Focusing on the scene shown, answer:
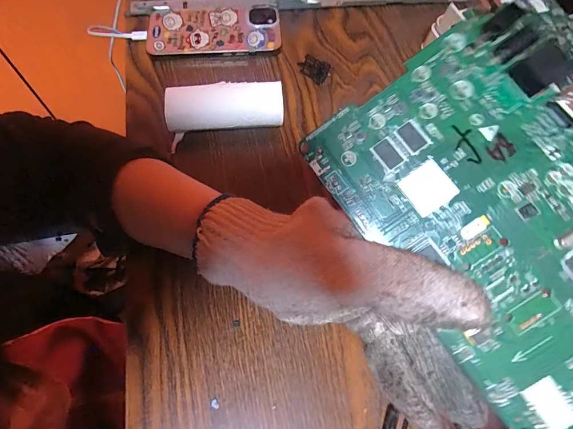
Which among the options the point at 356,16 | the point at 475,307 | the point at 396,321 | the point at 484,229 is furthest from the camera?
the point at 356,16

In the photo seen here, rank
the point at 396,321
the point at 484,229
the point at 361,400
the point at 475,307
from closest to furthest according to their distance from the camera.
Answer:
the point at 475,307, the point at 484,229, the point at 396,321, the point at 361,400

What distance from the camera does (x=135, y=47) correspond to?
35.7 centimetres

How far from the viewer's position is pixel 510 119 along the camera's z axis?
0.524 feet

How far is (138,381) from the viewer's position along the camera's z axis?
0.788 feet

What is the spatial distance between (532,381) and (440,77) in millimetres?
136

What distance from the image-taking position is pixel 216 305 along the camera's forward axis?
26.2cm

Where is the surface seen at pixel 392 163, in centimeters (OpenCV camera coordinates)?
(4.9, -2.4, 16.4)

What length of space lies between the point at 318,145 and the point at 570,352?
0.446 ft

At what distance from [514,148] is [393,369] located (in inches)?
4.63

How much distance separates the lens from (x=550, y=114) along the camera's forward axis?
0.517 ft

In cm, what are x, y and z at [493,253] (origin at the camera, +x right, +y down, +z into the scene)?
(9.0, 1.6, 16.0)

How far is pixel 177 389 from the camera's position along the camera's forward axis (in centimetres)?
24.0

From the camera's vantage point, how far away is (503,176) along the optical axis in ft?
0.53

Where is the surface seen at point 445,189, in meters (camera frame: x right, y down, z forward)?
(0.071, -0.012, 0.162)

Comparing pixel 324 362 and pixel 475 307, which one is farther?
pixel 324 362

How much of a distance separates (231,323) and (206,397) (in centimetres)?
5.0

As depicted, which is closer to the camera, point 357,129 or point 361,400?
point 357,129

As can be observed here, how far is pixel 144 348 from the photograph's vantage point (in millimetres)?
247

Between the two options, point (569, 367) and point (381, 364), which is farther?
point (381, 364)

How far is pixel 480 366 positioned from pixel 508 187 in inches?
3.07

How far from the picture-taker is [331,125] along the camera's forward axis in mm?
167
